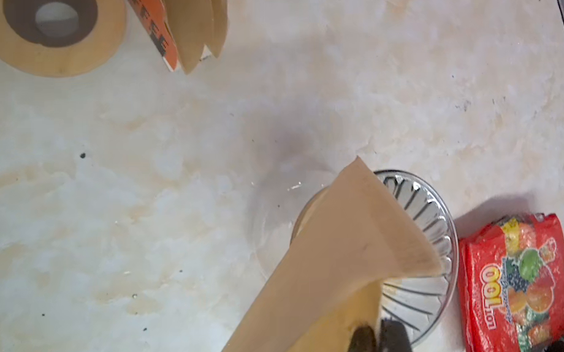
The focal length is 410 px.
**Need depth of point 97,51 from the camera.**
About 37.1 cm.

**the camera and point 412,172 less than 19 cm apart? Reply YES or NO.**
NO.

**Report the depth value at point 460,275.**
About 46.6 cm.

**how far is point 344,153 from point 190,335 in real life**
About 21.6 cm.

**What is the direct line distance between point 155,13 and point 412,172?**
About 31.3 cm.

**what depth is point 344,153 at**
About 45.6 cm.

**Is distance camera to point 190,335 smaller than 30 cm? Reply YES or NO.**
NO.

